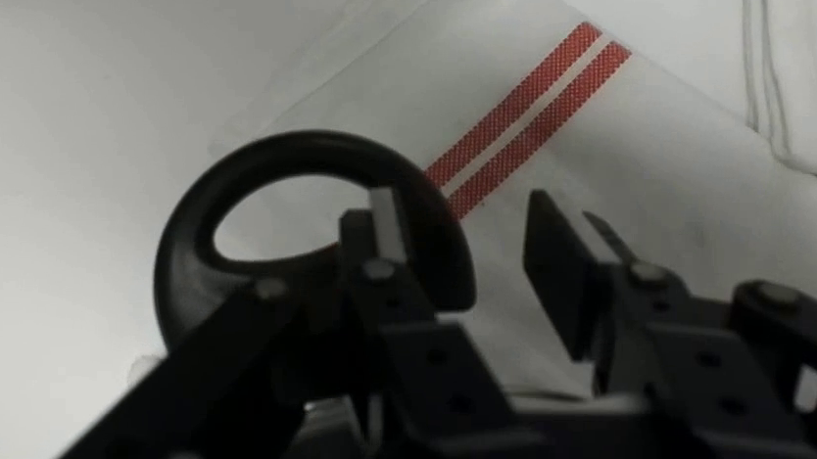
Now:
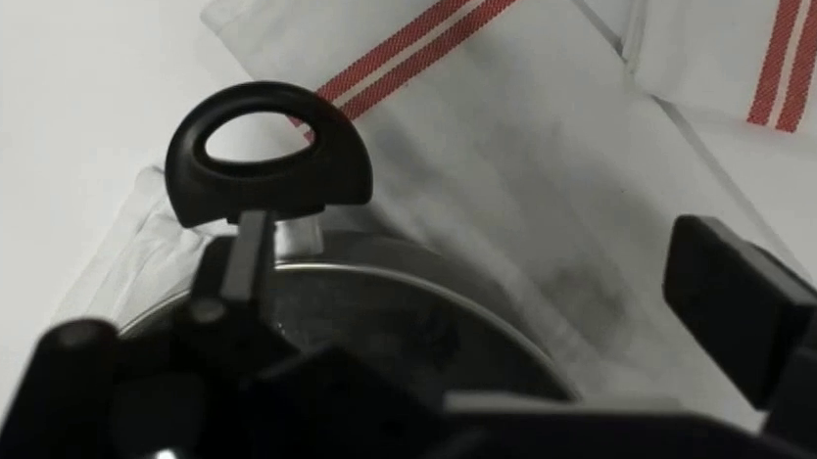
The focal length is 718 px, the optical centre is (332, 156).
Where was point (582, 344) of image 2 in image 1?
out of view
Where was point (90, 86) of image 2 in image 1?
[73, 257]
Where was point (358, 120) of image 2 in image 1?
hidden
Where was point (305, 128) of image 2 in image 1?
hidden
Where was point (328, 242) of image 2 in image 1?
hidden
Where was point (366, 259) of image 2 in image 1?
hidden
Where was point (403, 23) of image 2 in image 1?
[464, 130]
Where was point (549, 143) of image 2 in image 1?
[693, 256]
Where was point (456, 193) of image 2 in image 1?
hidden
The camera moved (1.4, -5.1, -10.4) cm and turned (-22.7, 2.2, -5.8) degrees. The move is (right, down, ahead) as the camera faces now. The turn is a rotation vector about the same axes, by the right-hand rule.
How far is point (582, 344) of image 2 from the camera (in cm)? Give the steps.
In image 1: out of view, so can't triangulate
Estimated depth ~ 38.4 cm
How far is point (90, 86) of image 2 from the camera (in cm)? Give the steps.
In image 1: (73, 257)
Lens distortion: small
Without the rotation = (73, 257) rotated by (22.7, -2.2, 5.8) degrees = (38, -63)
Shift in y = -63 - 86 = -149 px
Pixels from centre = -63 - 156 = -219 px
Depth = (focal length * move down - pixels from centre * move ahead) / shift = (718 * (-5.1) - (-219) * (-10.4)) / (-149) = (-3661.8 - 2277.6) / (-149) = -5939.4 / (-149) = 39.9 cm
